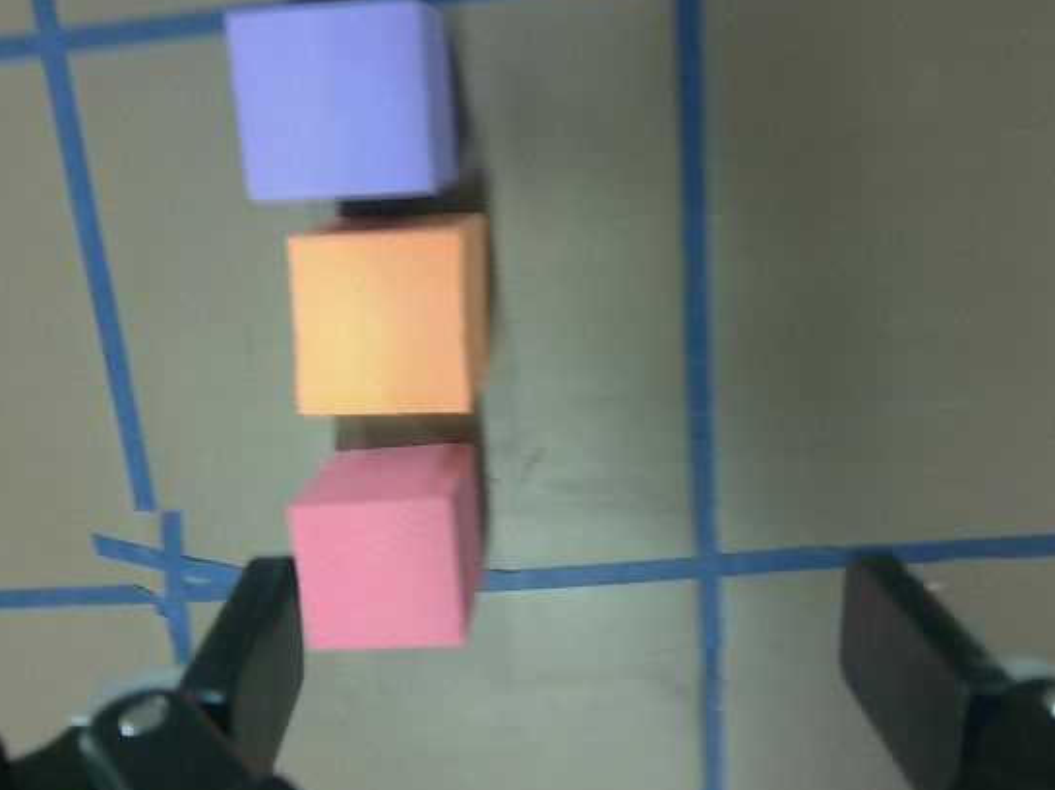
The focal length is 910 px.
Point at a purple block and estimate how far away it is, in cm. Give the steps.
Pixel: (341, 84)
Opposite edges: (334, 2), (348, 199)
Size in pixels = sqrt((348 - 334)^2 + (199 - 2)^2) = 197 px
Real size ≈ 6.2 cm
Distance = focal length * real size / size in pixels = 910 * 6.2 / 197 = 28.6 cm
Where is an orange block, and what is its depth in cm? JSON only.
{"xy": [388, 291], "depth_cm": 31.2}
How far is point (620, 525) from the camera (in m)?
0.391
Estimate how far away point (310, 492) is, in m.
0.347
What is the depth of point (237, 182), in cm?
36.7
